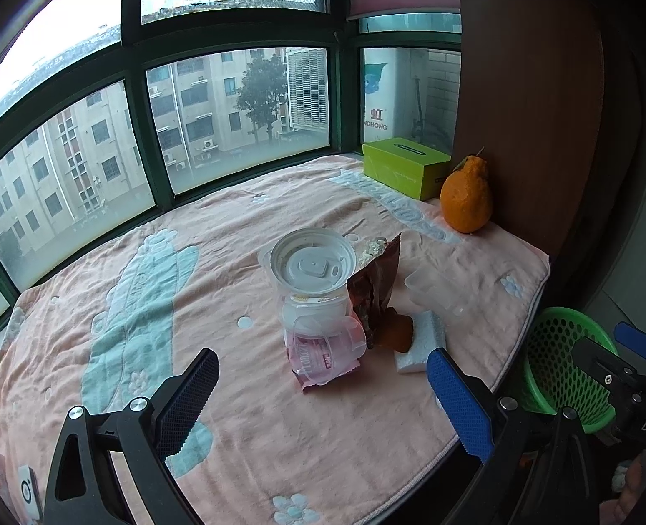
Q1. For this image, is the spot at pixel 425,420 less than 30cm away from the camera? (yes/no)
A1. Yes.

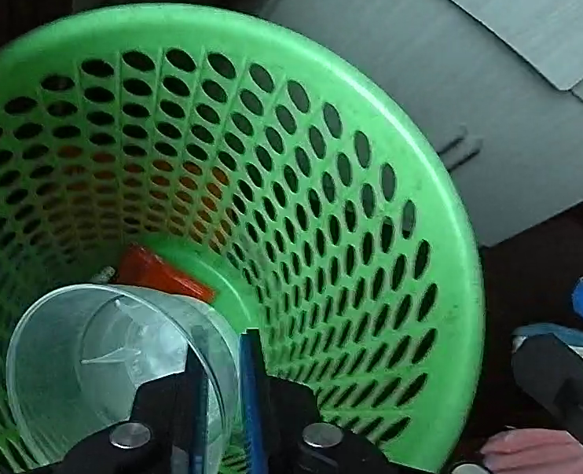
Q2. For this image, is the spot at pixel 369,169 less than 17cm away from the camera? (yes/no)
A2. No.

